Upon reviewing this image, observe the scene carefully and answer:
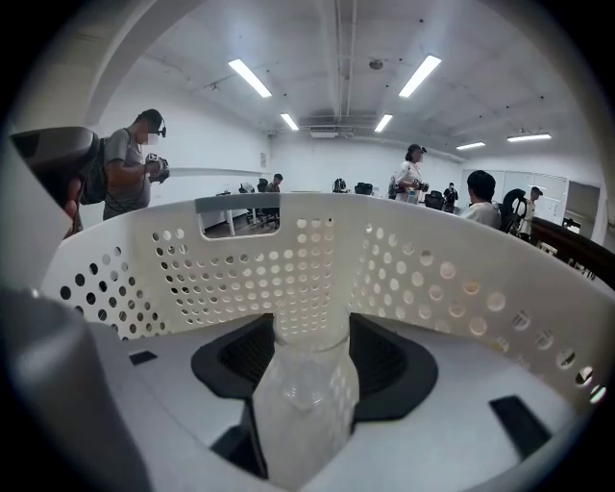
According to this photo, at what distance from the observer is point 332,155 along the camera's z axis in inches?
195.84

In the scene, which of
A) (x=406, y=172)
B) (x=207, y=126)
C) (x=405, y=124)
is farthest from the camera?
(x=405, y=124)

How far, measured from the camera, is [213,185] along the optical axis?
3140 mm

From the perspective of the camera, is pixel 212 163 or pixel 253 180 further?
pixel 253 180

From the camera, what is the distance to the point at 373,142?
176.71 inches

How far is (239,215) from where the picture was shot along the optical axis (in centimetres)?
451.1

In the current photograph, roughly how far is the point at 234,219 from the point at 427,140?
7.170 meters

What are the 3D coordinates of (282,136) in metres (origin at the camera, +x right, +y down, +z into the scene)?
(-1.140, -4.222, 4.947)

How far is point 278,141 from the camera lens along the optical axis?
5043 millimetres

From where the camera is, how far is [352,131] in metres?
4.147

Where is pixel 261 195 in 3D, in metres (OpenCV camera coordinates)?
(-0.048, -0.047, 0.133)

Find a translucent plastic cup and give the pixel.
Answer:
(303, 405)

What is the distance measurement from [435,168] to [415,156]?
14.348 ft

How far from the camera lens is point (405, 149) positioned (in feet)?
14.163

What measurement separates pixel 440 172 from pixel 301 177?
541.8cm

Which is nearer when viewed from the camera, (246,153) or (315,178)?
(246,153)

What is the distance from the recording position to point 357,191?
16.060ft

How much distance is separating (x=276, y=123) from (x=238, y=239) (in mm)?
5898
